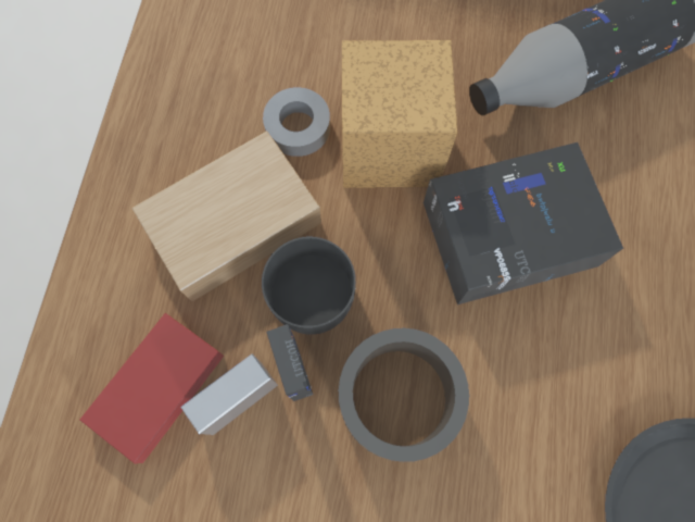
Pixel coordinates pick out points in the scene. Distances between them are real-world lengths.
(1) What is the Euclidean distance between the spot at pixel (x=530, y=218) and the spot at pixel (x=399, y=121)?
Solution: About 13 cm
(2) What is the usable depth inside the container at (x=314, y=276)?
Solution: About 4 cm
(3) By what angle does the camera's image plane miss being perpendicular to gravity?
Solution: About 17°
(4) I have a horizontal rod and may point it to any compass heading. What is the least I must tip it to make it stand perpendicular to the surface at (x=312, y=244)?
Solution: About 2°
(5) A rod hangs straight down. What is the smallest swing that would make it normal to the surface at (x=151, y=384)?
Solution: About 0°
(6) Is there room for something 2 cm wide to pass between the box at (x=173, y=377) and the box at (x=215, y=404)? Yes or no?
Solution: No
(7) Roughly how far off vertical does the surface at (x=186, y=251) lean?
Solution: About 90°
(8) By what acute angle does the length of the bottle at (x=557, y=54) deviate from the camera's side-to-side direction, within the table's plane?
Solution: About 27°
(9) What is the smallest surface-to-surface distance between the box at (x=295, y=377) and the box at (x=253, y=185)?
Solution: About 7 cm
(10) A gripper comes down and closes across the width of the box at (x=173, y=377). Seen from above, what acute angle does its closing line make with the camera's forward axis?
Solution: About 55°
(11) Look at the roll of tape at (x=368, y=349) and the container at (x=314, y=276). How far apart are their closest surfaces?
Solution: About 3 cm
